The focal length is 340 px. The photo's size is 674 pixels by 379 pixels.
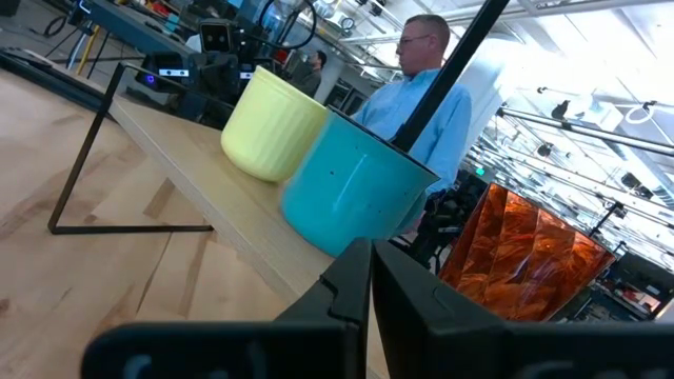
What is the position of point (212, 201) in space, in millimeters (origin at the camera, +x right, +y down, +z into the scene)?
(-90, 6, 239)

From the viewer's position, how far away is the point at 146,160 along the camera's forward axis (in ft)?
1.878

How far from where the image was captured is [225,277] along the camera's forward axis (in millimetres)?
413

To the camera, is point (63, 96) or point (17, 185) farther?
point (63, 96)

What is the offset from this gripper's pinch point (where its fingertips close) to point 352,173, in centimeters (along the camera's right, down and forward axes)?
(-0.1, -3.4, 15.1)

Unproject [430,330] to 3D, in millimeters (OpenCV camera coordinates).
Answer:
(15, 22, 55)

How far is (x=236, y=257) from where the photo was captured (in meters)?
0.464

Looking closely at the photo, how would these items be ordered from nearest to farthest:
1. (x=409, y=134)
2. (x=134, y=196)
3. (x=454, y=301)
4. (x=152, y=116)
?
(x=454, y=301)
(x=152, y=116)
(x=134, y=196)
(x=409, y=134)

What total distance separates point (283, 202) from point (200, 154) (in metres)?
0.089

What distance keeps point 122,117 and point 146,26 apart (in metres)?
0.924

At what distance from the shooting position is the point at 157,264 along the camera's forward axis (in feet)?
1.201

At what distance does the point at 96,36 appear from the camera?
41.84 inches

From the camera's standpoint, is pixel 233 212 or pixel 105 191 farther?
pixel 105 191

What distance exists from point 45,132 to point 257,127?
0.362 m

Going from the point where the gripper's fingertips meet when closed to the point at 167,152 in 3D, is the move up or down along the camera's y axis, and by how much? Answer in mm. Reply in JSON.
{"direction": "up", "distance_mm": 51}

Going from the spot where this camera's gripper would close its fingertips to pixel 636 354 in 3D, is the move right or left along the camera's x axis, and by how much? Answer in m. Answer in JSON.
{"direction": "right", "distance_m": 0.021}

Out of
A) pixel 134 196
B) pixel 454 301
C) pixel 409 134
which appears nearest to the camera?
pixel 454 301

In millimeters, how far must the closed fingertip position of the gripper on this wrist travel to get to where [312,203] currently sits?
172

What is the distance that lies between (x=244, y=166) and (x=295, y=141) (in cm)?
5.7

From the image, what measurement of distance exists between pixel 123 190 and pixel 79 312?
229 millimetres

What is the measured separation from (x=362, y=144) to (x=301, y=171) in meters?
0.067

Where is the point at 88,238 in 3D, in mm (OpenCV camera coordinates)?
(-254, 46, 342)

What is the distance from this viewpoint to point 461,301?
2.59 inches

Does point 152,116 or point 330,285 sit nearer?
point 330,285

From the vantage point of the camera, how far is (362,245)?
0.320 ft

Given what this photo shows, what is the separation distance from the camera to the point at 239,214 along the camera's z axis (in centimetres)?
25.1

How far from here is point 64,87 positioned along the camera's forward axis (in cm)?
62.4
